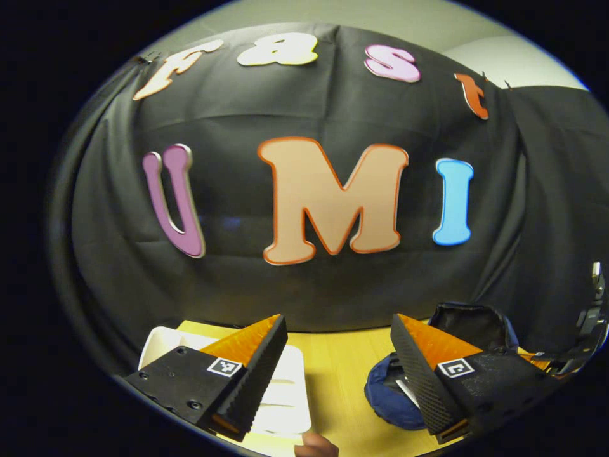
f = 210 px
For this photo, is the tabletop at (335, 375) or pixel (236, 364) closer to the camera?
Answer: Pixel (236, 364).
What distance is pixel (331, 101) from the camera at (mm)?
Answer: Approximately 396 mm.
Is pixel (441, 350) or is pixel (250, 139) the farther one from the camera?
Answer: Pixel (250, 139).
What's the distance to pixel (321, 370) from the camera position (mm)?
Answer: Approximately 396 mm.
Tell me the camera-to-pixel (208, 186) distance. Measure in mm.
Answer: Approximately 428 mm.
